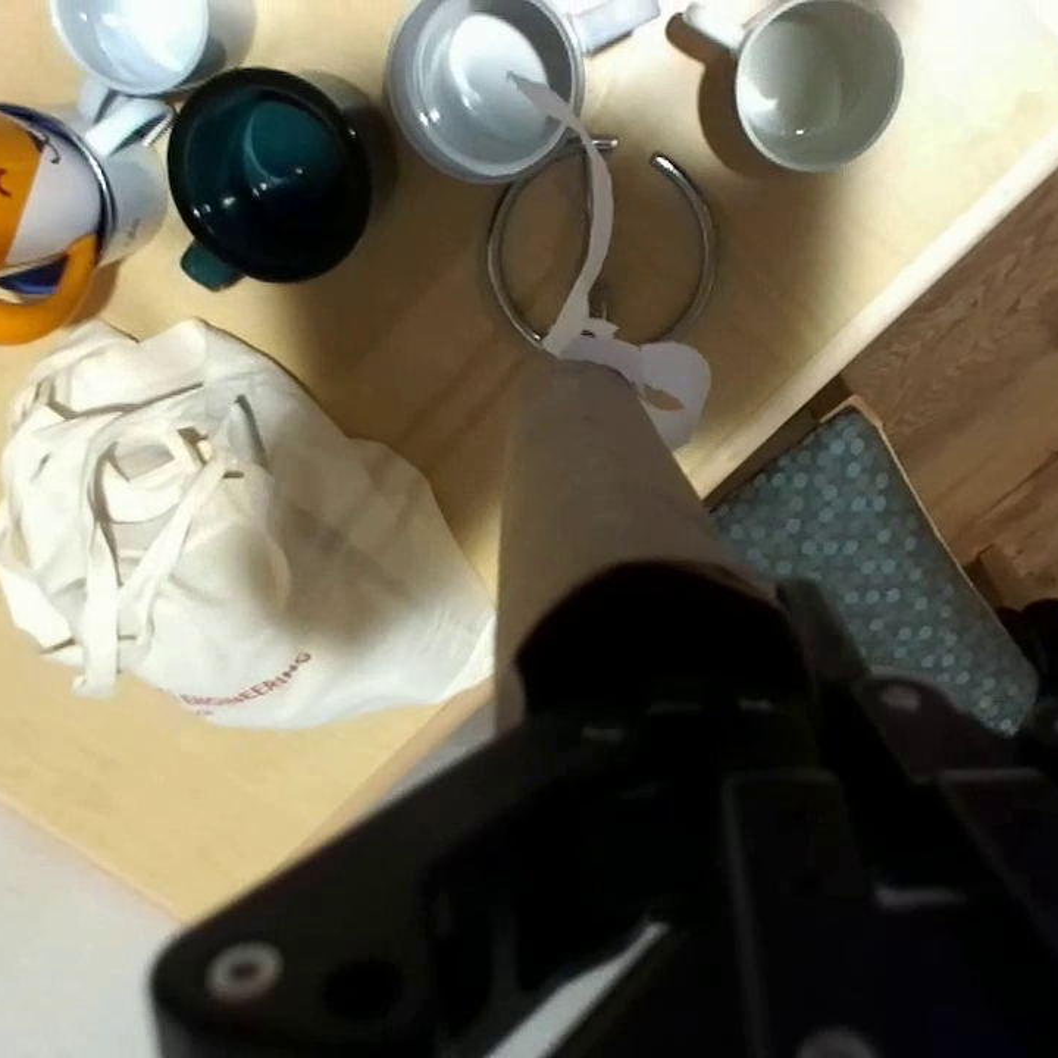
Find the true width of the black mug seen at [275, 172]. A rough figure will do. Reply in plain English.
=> For the black mug seen at [275, 172], the width is 10 cm.
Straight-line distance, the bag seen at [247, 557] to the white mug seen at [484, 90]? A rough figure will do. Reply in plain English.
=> In the real scene, the bag and the white mug seen at [484, 90] are separated by 28 cm, point to point.
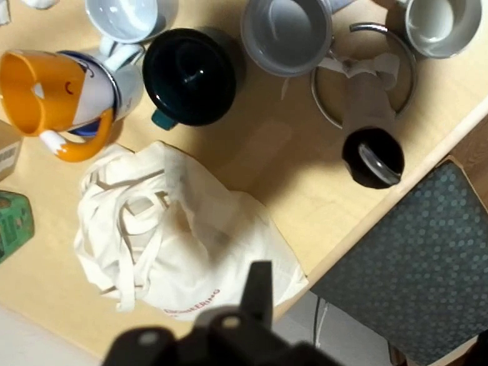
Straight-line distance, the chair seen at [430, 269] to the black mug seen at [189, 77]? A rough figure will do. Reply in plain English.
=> In the real scene, the chair and the black mug are separated by 70 cm, point to point.
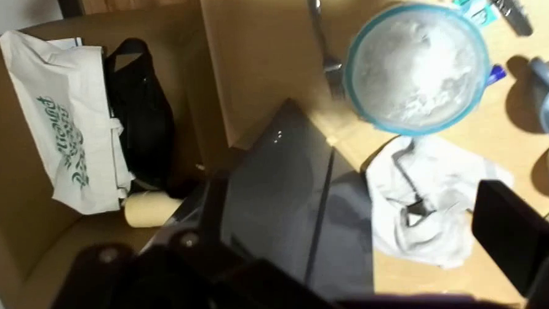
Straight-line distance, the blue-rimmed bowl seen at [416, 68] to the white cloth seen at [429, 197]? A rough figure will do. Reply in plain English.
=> In the real scene, the blue-rimmed bowl and the white cloth are separated by 19 cm, point to point.
